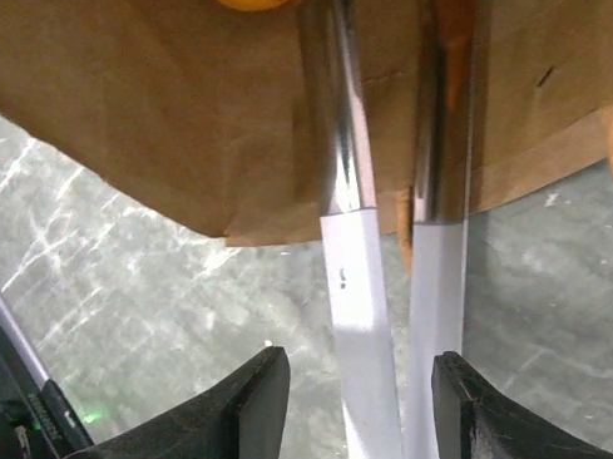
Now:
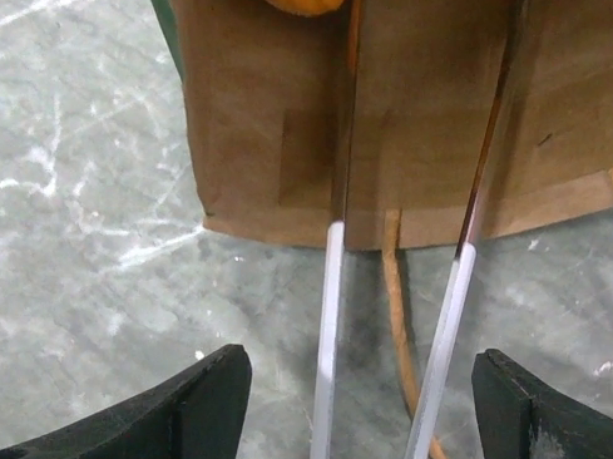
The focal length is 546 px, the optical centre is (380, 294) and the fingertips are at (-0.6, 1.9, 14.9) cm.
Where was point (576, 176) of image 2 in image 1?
[571, 121]
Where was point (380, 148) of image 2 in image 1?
[387, 120]
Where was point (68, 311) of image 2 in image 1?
[181, 312]
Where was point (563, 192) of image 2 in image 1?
[560, 143]
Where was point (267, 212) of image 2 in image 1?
[285, 214]
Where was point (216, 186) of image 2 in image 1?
[232, 204]
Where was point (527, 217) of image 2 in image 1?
[525, 179]
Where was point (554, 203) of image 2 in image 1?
[551, 159]
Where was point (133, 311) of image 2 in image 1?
[219, 309]
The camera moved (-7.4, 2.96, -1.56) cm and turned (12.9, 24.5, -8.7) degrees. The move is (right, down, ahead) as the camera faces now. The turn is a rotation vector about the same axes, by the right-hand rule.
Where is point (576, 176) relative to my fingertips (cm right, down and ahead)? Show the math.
Match in image 1: (571, 121)
Lens distortion: small
With the camera's turn undone = (571, 121) rotated by (-12.9, -24.5, 8.7) degrees = (340, 267)
Shift in x = 340 - 576 = -236 px
Pixels from centre = 340 - 380 = -40 px
Depth = (focal length * move right - pixels from centre * move ahead) / shift = (546 * (-7.4) - (-40) * (-1.56)) / (-236) = (-4040.4 - 62.4) / (-236) = -4102.8 / (-236) = 17.4 cm
Right of the camera = (x - centre x) * depth / focal length = (576 - 380) * 17.4 / 546 = 6.2 cm
Down from the camera = (y - centre y) * depth / focal length = (176 - 294) * 17.4 / 546 = -3.8 cm
Offset = (right, down, depth) - fingertips = (6.2, -3.8, 17.4) - (-0.6, 1.9, 14.9) = (6.8, -5.7, 2.5) cm
Is that point where the fingertips would close? no
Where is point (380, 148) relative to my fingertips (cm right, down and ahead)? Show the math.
Match in image 1: (387, 120)
Lens distortion: small
With the camera's turn undone = (387, 120) rotated by (-12.9, -24.5, 8.7) degrees = (164, 226)
Shift in x = 164 - 380 = -216 px
Pixels from centre = 164 - 380 = -216 px
Depth = (focal length * move right - pixels from centre * move ahead) / shift = (546 * (-7.4) - (-216) * (-1.56)) / (-216) = (-4040.4 - 336.96) / (-216) = -4377.36 / (-216) = 20.3 cm
Right of the camera = (x - centre x) * depth / focal length = (380 - 380) * 20.3 / 546 = 0.0 cm
Down from the camera = (y - centre y) * depth / focal length = (148 - 294) * 20.3 / 546 = -5.4 cm
Offset = (right, down, depth) - fingertips = (0.0, -5.4, 20.3) - (-0.6, 1.9, 14.9) = (0.6, -7.3, 5.4) cm
Is that point where the fingertips would close? no
